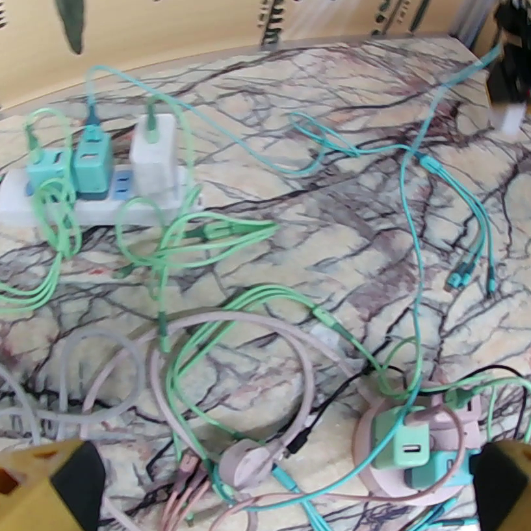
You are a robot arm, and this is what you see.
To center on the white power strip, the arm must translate left.
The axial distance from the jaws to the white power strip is 25.9 cm.
